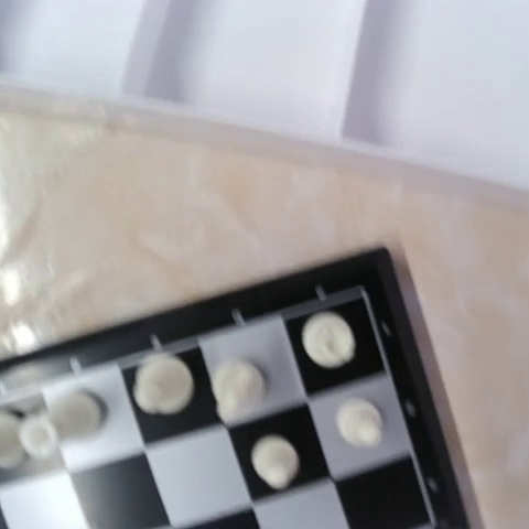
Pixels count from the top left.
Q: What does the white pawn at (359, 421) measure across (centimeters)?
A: 1.7 cm
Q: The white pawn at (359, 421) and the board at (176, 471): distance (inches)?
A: 2.8 in
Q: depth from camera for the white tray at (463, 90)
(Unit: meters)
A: 0.236 m
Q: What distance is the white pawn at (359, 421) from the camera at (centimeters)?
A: 20.5 cm
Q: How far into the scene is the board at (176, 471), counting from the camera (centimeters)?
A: 19.6 cm
